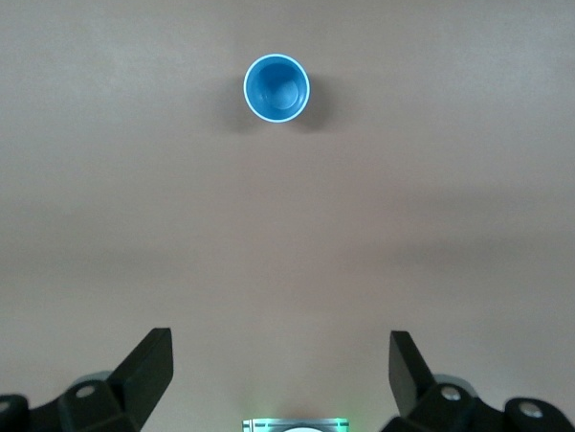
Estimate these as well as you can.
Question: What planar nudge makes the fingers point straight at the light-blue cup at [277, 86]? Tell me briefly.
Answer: Shift it 3.0 centimeters left and 18.5 centimeters up.

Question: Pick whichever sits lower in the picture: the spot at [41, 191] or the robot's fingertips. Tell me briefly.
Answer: The robot's fingertips are lower in the picture.

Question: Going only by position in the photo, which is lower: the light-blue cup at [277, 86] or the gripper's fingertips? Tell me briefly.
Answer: The gripper's fingertips are lower in the photo.

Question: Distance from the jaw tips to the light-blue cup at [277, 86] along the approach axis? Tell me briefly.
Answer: That'd be 39.7 centimeters.

